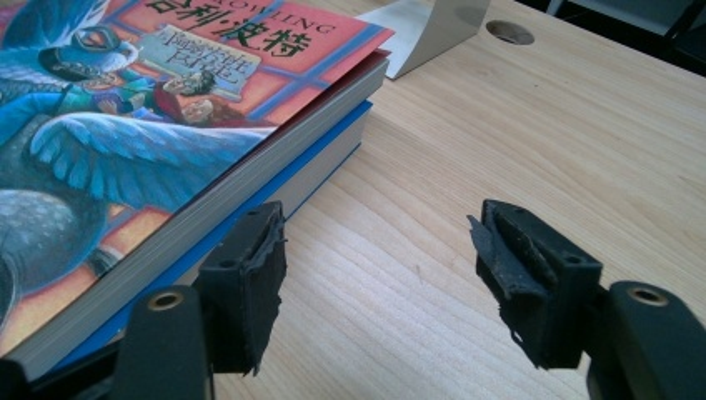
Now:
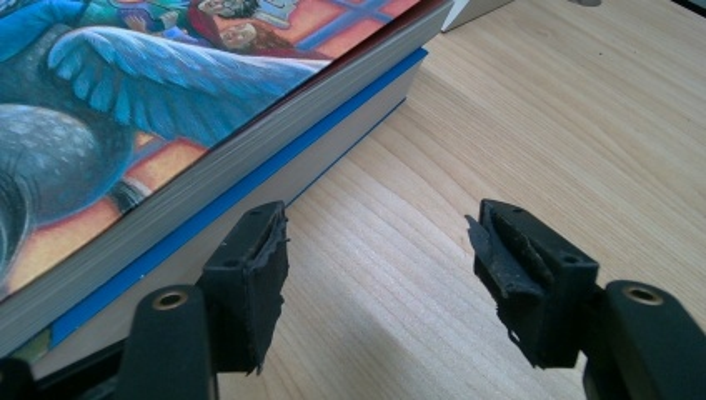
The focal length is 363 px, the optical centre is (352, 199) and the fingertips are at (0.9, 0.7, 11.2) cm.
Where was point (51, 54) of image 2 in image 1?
[33, 141]
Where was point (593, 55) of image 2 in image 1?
[530, 88]
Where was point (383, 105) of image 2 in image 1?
[337, 153]
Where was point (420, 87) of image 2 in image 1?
[373, 131]
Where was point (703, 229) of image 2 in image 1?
[636, 236]
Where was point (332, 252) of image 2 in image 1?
[298, 291]
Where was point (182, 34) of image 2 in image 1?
[148, 113]
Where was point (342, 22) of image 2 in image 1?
[287, 91]
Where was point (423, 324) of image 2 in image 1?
[385, 350]
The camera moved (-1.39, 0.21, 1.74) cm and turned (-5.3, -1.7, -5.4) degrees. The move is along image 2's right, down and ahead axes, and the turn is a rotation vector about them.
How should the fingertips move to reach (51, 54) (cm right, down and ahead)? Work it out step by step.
In image 1: (33, 141)
Lens distortion: small
Without the rotation = (33, 141) rotated by (5.3, 1.7, 5.4) degrees = (53, 78)
Parallax in y = 78 - 54 = 24 px
Pixels from centre = 78 - 199 = -121 px
Depth = (focal length * move down - pixels from centre * move ahead) / parallax = (363 * 0.21 - (-121) * 1.74) / 24 = (76.23 - (-210.54)) / 24 = 286.77 / 24 = 11.9 cm
Right of the camera = (x - centre x) * depth / focal length = (51 - 352) * 11.9 / 363 = -9.9 cm
Down from the camera = (y - centre y) * depth / focal length = (54 - 199) * 11.9 / 363 = -4.8 cm
From the fingertips = (right, down, depth) - fingertips = (-9.9, -4.8, 11.9) - (0.9, 0.7, 11.2) = (-10.8, -5.5, 0.7) cm
If I closed now, would that point be between the fingertips? no
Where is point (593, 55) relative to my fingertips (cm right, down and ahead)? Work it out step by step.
In image 1: (530, 88)
Lens distortion: small
Without the rotation = (530, 88) rotated by (5.3, 1.7, 5.4) degrees = (561, 67)
Parallax in x = 561 - 593 = -32 px
Pixels from centre = 561 - 352 = 209 px
Depth = (focal length * move right - pixels from centre * move ahead) / parallax = (363 * (-1.39) - 209 * 1.74) / (-32) = (-504.57 - 363.66) / (-32) = -868.23 / (-32) = 27.1 cm
Right of the camera ~ 18.2 cm
Down from the camera ~ -10.9 cm
From the fingertips = (right, down, depth) - fingertips = (18.2, -10.9, 27.1) - (0.9, 0.7, 11.2) = (17.3, -11.6, 15.9) cm
If I closed now, would that point be between the fingertips? no
